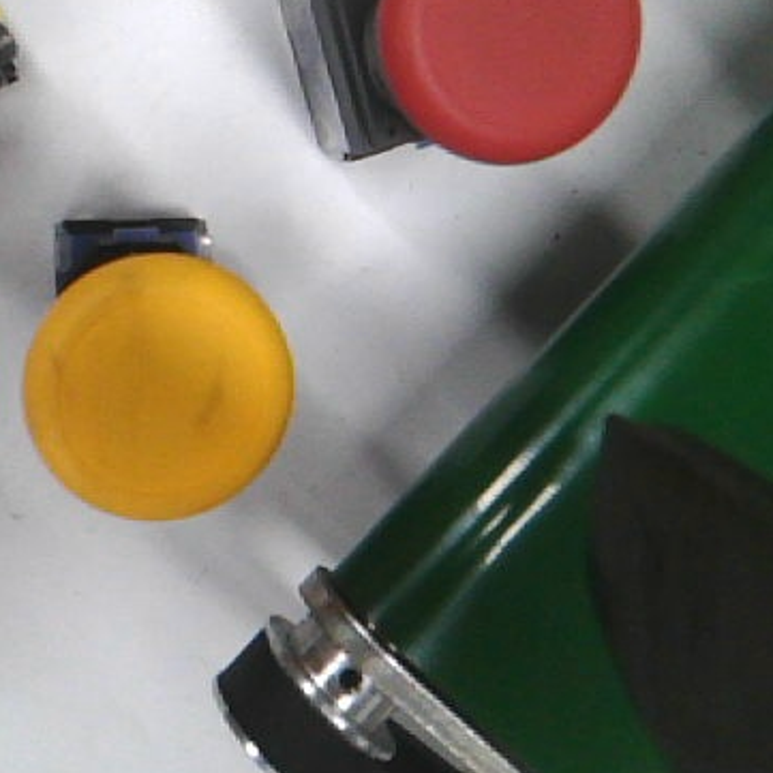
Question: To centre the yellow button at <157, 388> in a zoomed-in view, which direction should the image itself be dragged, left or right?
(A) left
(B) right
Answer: (B) right

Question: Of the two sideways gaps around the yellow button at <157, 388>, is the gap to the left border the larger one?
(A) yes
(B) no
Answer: (B) no

